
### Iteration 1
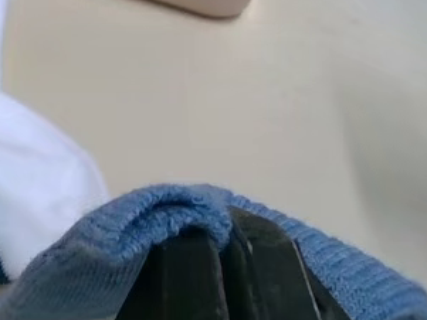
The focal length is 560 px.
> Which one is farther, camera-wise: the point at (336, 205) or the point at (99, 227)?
The point at (336, 205).

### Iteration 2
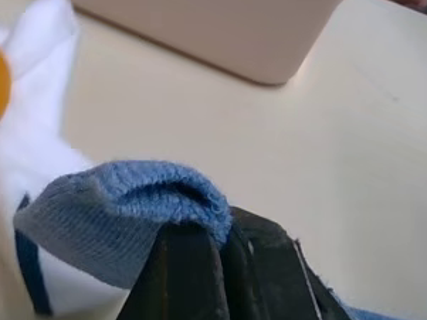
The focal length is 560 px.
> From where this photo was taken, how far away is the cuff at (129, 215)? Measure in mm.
82 millimeters.
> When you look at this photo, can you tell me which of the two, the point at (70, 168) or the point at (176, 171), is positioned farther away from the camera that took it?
The point at (70, 168).
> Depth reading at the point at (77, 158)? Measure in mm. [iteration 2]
213 millimeters.
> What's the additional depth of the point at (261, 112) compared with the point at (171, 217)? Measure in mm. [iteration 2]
259 millimeters.
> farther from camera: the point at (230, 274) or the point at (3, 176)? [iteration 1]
The point at (3, 176).
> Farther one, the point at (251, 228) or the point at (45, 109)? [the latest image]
The point at (45, 109).
